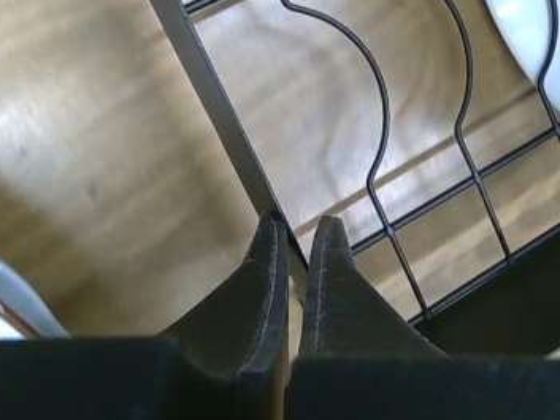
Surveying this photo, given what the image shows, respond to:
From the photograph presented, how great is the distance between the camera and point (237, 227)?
0.215m

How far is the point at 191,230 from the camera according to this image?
0.694 ft

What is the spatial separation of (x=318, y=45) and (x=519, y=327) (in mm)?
118

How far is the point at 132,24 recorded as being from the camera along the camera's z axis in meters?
0.195

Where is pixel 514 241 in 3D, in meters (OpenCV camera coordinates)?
(0.093, 0.013, 0.241)

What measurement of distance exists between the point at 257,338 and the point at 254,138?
0.135 m

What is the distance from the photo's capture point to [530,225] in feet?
0.792

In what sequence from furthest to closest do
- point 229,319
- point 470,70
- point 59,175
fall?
point 470,70 → point 59,175 → point 229,319

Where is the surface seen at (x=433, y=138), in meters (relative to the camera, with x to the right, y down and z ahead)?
(0.057, -0.026, 0.225)

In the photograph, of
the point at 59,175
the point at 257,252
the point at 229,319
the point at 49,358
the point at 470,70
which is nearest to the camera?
the point at 49,358

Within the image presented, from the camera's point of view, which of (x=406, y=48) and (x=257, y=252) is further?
(x=406, y=48)

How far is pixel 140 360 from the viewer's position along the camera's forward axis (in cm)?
3.7

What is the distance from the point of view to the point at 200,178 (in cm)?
20.9

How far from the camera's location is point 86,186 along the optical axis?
202 millimetres

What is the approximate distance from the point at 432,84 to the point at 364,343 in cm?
16.1

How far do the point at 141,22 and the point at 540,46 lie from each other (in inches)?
5.42

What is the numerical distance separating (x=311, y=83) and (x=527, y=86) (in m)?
0.086

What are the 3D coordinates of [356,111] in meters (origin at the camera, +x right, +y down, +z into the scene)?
(0.027, -0.035, 0.216)

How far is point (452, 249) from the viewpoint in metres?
0.236

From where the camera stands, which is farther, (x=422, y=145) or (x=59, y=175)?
(x=422, y=145)

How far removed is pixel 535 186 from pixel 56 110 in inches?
6.97

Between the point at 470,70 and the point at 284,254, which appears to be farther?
the point at 470,70

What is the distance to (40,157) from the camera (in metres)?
0.197
